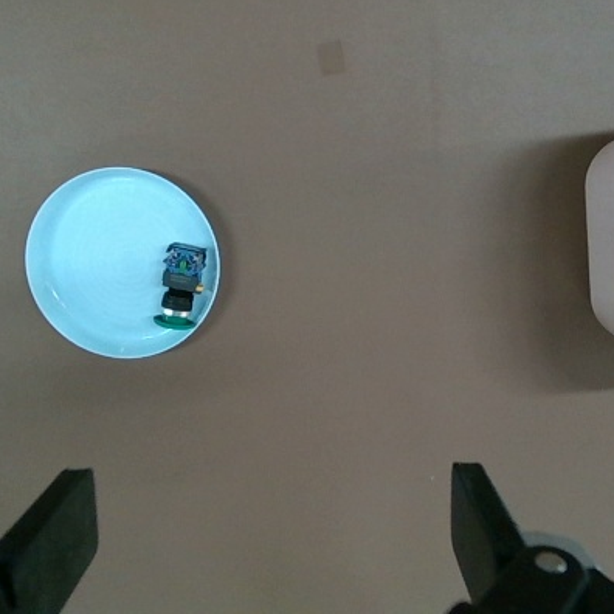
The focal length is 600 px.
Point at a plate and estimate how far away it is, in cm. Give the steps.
Pixel: (93, 258)
Opposite edges: (53, 193), (192, 332)
Apparent size = √((192 - 53)² + (332 - 193)²) = 197 px
Actual size ≈ 18.4 cm
Distance = focal length · actual size / apparent size = 600 · 18.4 / 197 = 56.0 cm
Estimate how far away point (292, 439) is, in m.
0.613
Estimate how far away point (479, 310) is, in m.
0.593
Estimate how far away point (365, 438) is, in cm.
61.2
